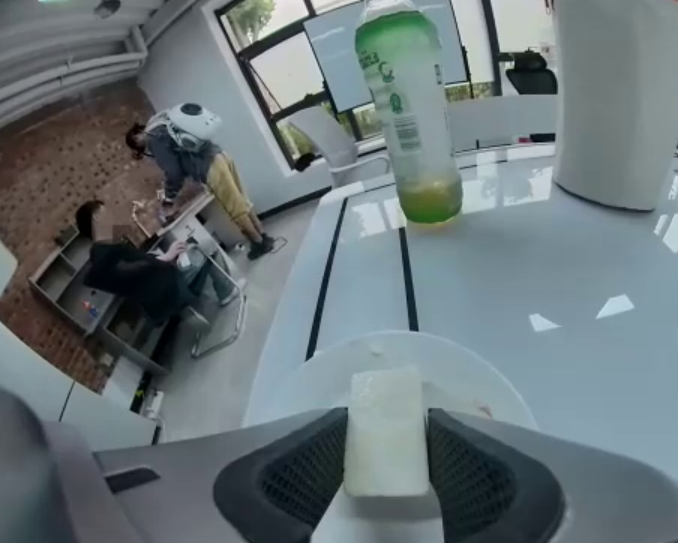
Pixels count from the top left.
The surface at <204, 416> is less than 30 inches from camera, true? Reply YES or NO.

NO

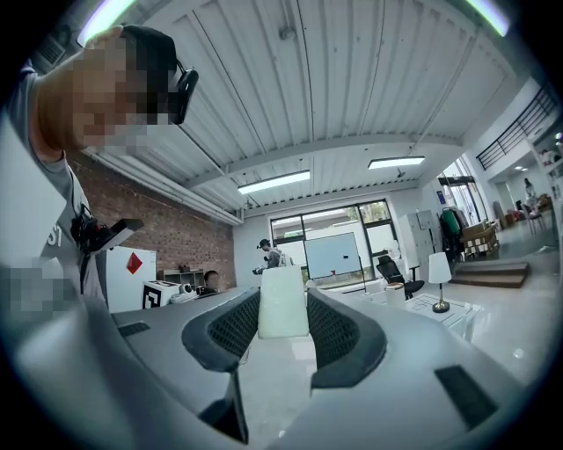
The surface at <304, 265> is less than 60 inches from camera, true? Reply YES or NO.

NO

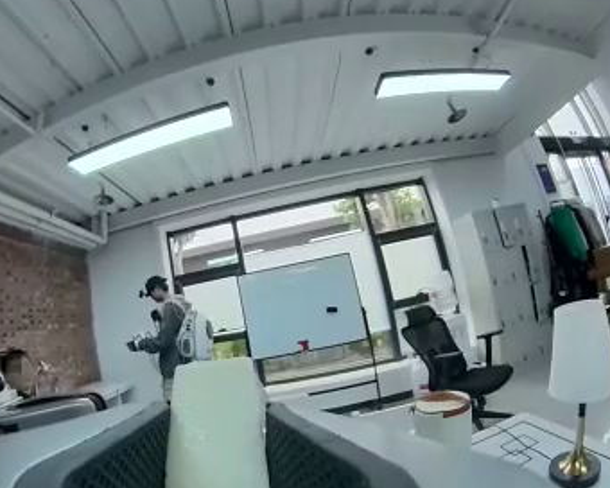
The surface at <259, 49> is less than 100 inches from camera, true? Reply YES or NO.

YES

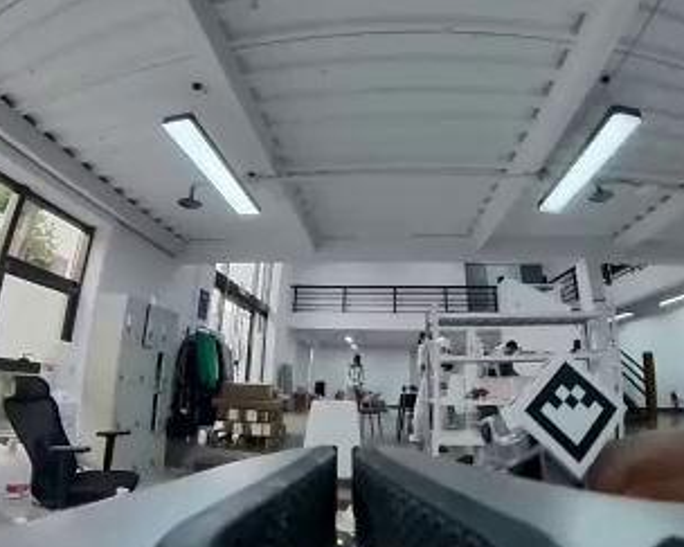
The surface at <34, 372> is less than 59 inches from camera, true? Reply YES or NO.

NO

